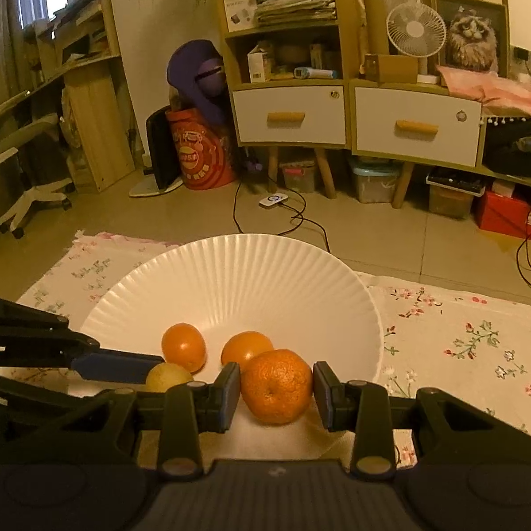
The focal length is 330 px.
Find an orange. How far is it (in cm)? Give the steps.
Position in the image: (277, 380)
Edges: (276, 350), (276, 424)
Size in pixels = 424 − 350 = 74 px
Real size ≈ 3.5 cm
Depth = focal length × real size / size in pixels = 330 × 3.5 / 74 = 15.6 cm
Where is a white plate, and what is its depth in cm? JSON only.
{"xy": [282, 288], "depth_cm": 25.6}
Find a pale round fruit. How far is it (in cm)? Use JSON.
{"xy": [164, 376], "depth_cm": 16.2}
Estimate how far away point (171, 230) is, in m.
1.08
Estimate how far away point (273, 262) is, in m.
0.27
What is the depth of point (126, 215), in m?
1.25
